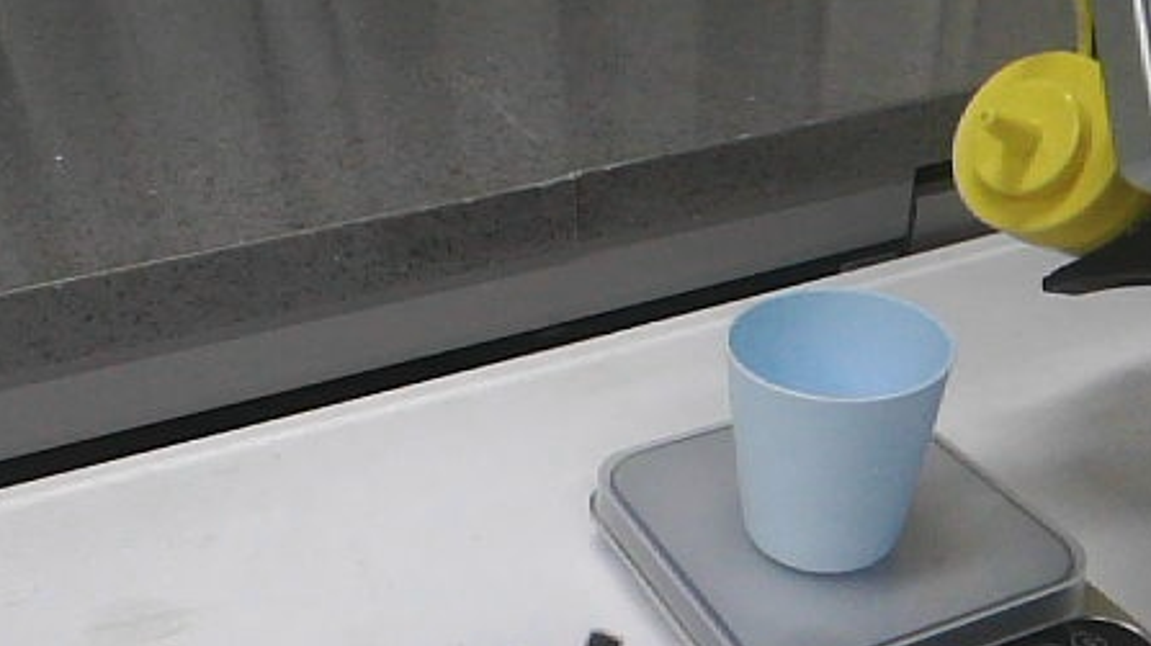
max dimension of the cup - 4 in
